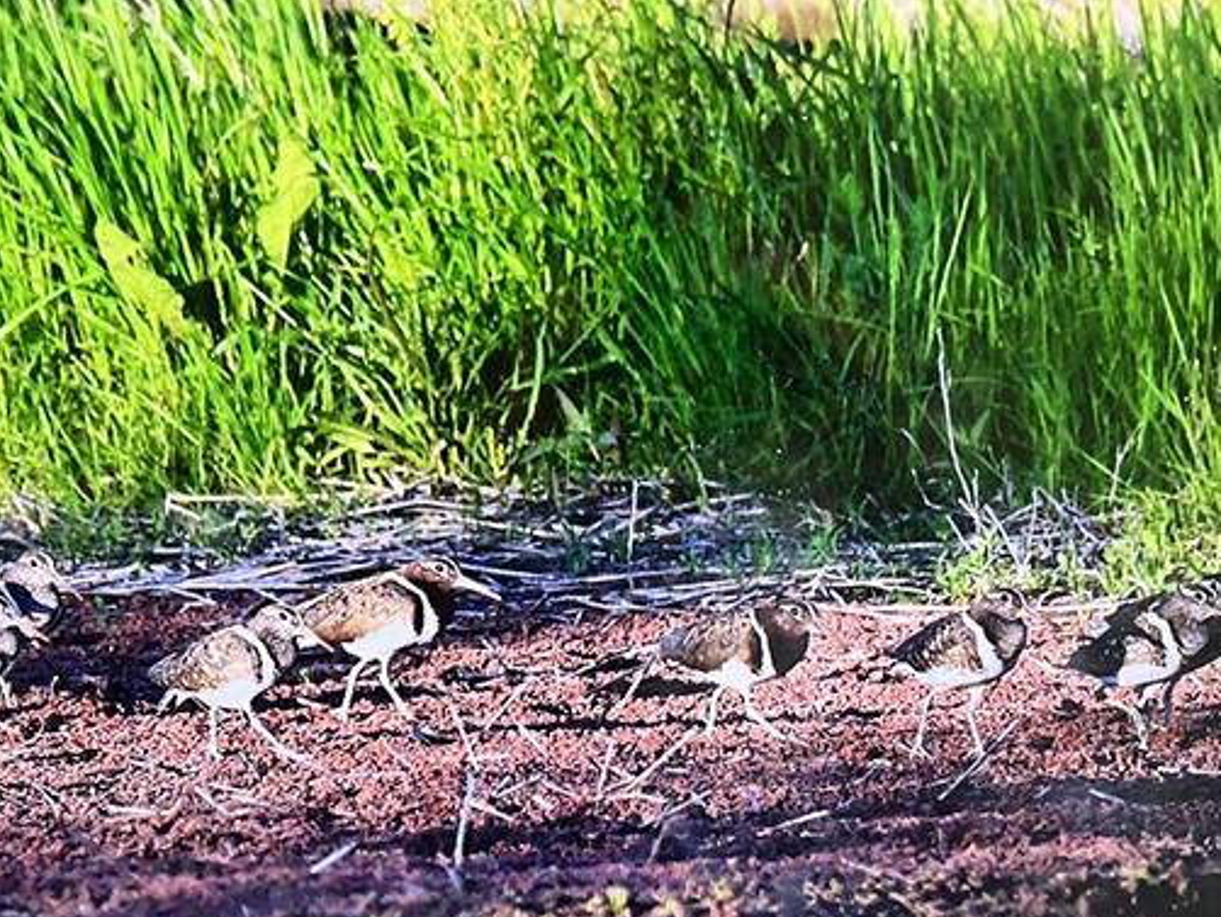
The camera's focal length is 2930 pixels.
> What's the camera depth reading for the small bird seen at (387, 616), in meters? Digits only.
3.81
